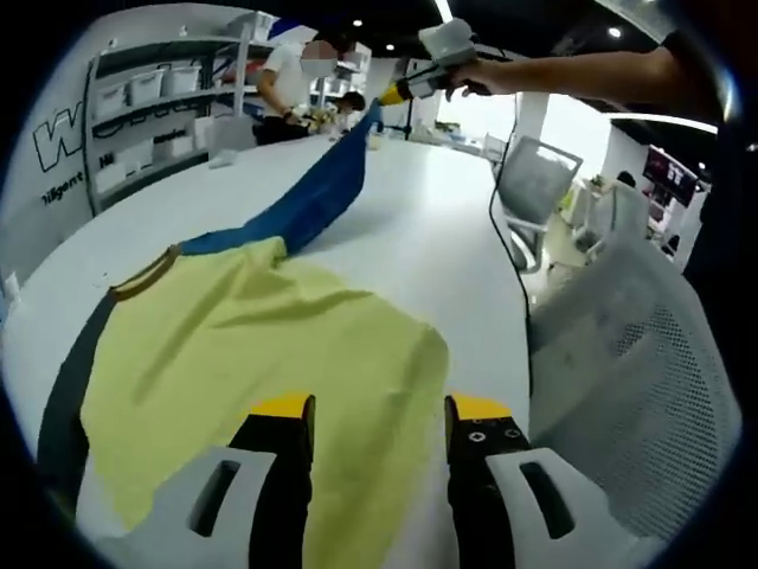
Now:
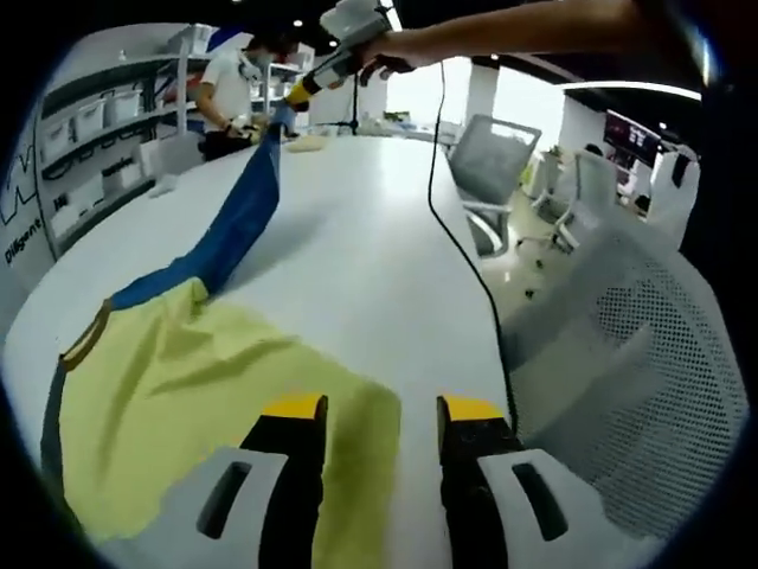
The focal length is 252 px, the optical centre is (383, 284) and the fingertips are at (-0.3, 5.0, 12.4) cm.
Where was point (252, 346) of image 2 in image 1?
[336, 294]
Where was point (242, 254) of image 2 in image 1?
[320, 228]
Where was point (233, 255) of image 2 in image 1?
[311, 228]
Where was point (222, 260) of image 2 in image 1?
[296, 231]
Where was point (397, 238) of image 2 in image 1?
[450, 237]
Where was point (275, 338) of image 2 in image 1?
[356, 290]
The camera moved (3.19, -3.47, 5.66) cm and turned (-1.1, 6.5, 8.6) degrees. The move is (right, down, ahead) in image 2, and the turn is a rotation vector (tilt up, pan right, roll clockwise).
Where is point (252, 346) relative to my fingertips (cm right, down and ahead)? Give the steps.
Same point in image 1: (336, 294)
Lens distortion: too large to triangulate
Depth ~ 17.0 cm
Right of the camera ~ -10.0 cm
Down from the camera ~ 4.8 cm
Offset = (right, down, depth) - fingertips = (-10.0, 4.8, 17.0) - (-0.3, 5.0, 12.4) = (-9.7, -0.2, 4.6) cm
Between the fingers? no
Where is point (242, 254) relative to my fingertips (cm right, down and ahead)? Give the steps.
Same point in image 1: (320, 228)
Lens distortion: too large to triangulate
Depth ~ 26.8 cm
Right of the camera ~ -17.1 cm
Down from the camera ~ -3.6 cm
Offset = (right, down, depth) - fingertips = (-17.1, -3.6, 26.8) - (-0.3, 5.0, 12.4) = (-16.8, -8.6, 14.4) cm
Between the fingers? no
